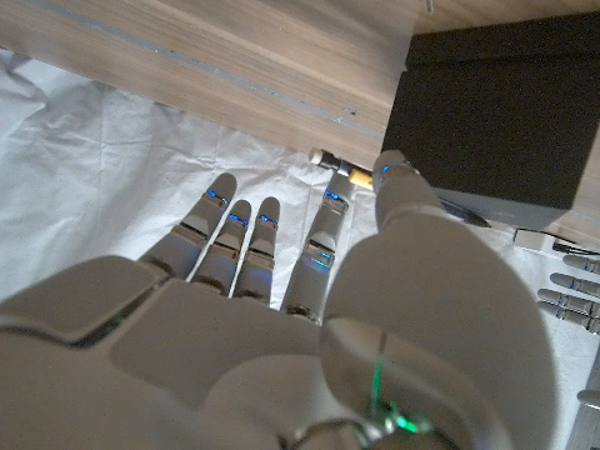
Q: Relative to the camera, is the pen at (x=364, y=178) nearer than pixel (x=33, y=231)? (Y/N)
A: Y
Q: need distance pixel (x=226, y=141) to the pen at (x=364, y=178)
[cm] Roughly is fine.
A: 45 centimetres
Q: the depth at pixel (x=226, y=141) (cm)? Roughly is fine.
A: 53 centimetres
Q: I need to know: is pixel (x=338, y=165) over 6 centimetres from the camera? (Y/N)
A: Y
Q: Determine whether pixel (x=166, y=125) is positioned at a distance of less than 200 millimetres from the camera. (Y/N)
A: N
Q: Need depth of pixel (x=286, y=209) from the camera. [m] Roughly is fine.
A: 0.58 metres
